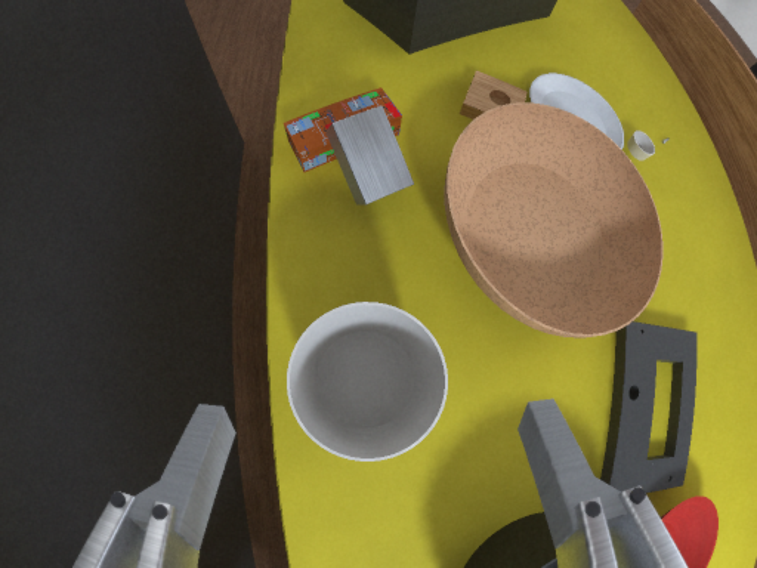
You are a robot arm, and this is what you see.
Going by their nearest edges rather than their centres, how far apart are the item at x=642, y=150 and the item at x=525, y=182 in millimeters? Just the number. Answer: 108
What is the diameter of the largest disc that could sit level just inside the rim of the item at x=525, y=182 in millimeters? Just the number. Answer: 212
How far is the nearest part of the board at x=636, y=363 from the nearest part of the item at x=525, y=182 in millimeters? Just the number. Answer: 28
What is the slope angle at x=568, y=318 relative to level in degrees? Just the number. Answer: 47
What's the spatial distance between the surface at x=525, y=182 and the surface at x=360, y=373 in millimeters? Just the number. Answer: 241
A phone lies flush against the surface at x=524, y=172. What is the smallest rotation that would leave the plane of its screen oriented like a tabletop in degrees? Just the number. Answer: 0
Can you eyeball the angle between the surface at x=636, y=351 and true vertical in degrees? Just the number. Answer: 90
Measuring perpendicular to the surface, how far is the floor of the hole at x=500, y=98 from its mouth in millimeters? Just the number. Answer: 13
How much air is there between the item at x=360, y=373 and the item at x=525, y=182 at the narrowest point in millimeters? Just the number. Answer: 59
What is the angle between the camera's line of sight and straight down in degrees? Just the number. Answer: 15
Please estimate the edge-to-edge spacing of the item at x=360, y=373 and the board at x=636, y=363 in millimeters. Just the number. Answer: 197
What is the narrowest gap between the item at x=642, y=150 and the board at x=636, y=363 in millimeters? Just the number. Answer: 218
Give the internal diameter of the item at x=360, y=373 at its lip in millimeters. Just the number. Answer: 87
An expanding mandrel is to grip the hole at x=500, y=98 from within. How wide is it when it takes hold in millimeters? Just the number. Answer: 25
